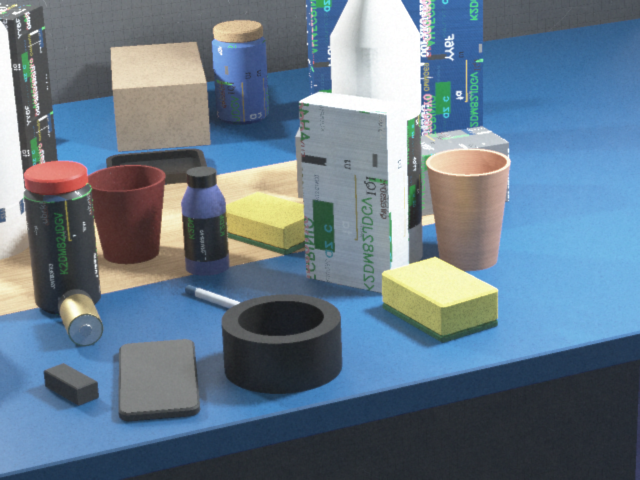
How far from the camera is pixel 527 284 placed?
1.624m

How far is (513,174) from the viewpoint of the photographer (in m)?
1.929

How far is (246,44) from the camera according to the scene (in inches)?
83.00

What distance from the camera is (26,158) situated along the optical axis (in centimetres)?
188.4

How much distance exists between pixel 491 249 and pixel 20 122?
571 millimetres

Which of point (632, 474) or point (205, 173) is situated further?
point (632, 474)

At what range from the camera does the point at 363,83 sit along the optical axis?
5.249 ft

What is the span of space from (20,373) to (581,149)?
0.821m

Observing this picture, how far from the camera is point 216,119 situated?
2.174 meters

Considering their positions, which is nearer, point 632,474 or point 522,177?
point 522,177

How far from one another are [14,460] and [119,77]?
2.757 ft

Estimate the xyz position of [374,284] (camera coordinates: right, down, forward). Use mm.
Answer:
(53, 44, 1617)

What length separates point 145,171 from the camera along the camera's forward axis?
1740 mm

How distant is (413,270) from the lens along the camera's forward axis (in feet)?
5.148

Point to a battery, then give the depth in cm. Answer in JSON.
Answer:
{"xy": [80, 317], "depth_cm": 151.4}

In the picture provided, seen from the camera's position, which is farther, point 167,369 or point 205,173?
point 205,173

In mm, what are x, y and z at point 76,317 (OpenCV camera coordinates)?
(-223, 71, 1513)

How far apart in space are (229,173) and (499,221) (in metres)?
0.431
